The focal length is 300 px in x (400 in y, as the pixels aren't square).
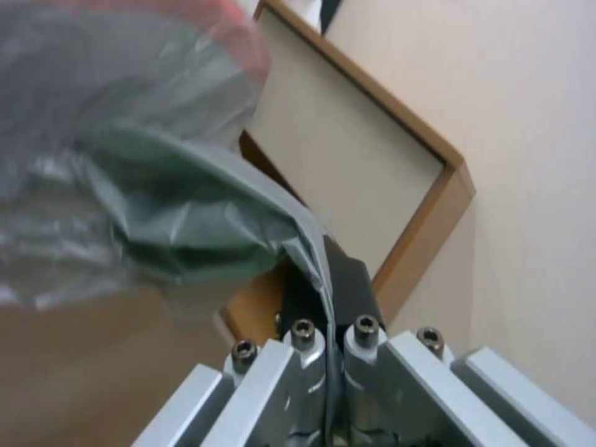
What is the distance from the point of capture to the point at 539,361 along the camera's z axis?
541 millimetres

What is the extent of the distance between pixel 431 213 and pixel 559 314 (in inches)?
13.98

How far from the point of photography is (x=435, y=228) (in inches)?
18.36

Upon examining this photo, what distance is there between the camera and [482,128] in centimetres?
60.5

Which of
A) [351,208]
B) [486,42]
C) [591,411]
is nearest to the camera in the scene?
[351,208]

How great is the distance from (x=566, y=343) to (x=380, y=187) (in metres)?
0.43

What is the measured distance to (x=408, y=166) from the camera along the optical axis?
0.38m

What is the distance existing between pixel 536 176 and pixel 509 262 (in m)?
0.13

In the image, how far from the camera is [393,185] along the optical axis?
15.32 inches

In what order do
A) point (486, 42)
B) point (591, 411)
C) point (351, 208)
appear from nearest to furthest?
point (351, 208), point (591, 411), point (486, 42)

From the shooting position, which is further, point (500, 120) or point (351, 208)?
point (500, 120)

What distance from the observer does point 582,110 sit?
1.712 ft

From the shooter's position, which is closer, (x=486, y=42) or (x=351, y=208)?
(x=351, y=208)

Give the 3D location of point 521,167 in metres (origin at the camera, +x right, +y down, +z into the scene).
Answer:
(0.427, -0.082, 0.566)

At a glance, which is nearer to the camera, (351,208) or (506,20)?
(351,208)

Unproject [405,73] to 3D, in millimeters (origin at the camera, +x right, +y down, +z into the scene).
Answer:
(249, -263, 694)

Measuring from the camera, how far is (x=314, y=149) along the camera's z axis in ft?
1.47

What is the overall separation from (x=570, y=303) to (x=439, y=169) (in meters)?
0.38

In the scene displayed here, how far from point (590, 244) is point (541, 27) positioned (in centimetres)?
31.1

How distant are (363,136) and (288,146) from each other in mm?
123

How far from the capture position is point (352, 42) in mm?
770

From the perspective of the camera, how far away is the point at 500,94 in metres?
0.59

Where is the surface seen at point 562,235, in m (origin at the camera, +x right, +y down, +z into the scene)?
(0.474, 0.015, 0.530)
